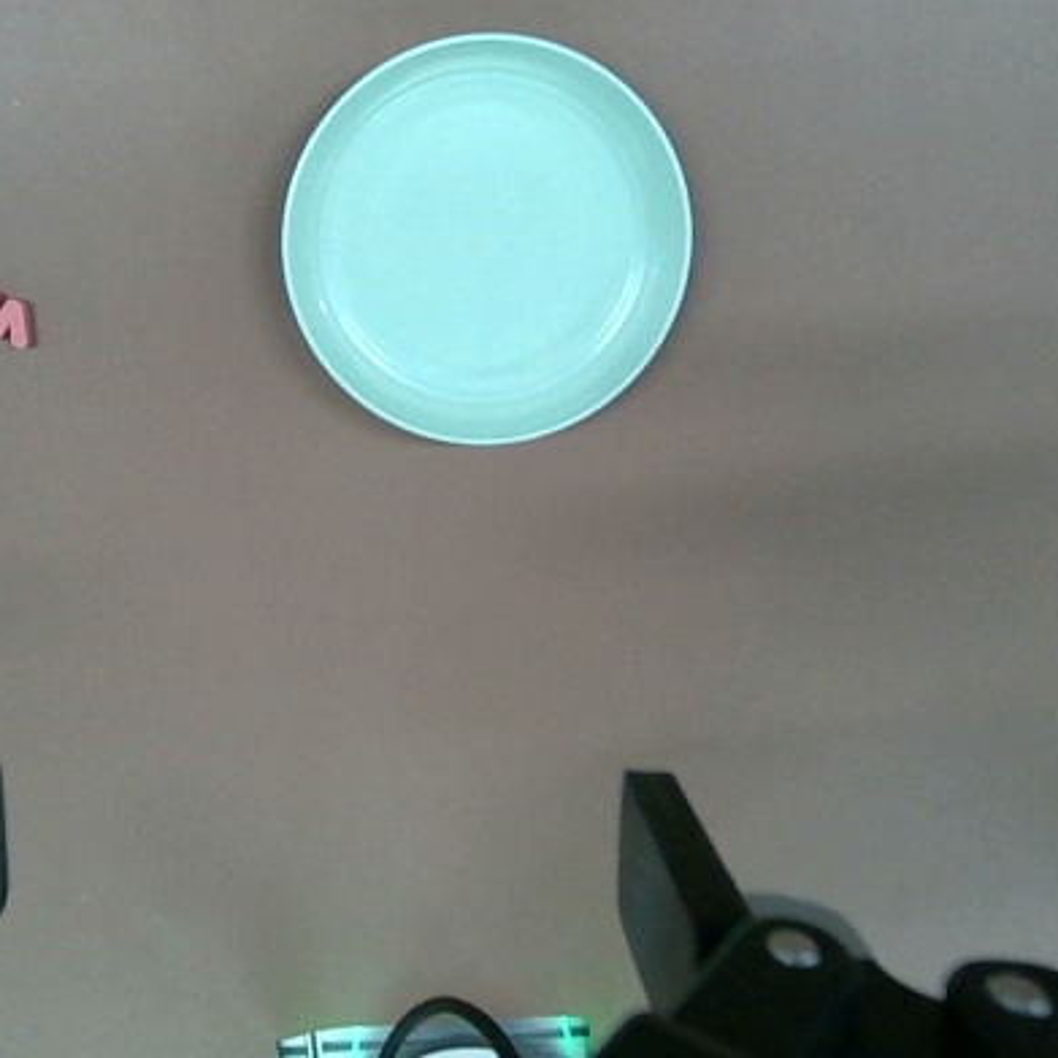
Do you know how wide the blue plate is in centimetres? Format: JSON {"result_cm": 20}
